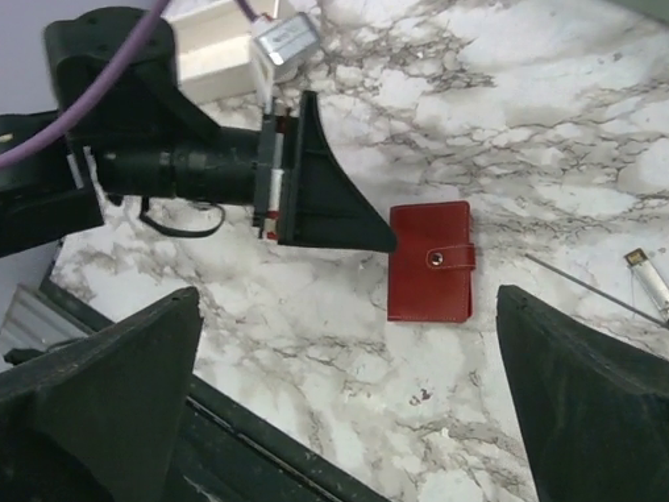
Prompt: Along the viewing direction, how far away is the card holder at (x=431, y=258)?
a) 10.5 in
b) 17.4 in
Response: b

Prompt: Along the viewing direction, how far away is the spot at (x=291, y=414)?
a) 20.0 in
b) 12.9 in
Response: a

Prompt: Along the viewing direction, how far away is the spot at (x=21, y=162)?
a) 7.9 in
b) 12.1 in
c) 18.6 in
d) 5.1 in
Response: b

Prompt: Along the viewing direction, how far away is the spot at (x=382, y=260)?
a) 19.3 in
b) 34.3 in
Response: a

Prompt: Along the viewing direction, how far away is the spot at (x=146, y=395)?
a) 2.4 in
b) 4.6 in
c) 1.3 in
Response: b

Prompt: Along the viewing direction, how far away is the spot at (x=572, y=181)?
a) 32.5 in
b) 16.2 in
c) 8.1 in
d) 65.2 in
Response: b

